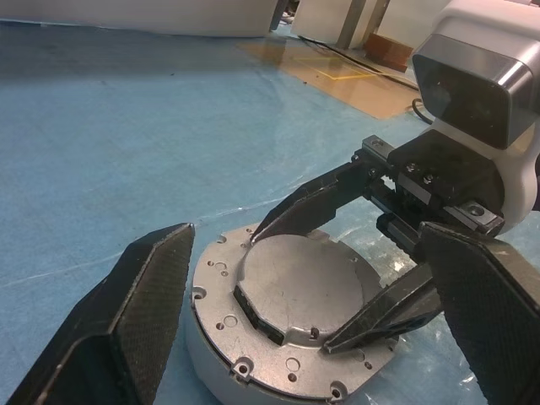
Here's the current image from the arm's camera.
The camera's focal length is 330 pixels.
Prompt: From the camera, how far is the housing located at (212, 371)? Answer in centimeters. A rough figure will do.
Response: 12 centimeters.

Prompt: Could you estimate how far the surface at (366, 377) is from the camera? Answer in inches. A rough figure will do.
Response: 5 inches.

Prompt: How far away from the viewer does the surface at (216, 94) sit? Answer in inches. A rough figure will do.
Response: 17 inches.

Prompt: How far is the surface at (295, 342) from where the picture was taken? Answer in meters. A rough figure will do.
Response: 0.12 meters.

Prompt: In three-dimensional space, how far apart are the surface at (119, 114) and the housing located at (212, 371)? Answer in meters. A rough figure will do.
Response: 0.28 meters.

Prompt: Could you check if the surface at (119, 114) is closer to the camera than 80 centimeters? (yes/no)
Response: Yes.

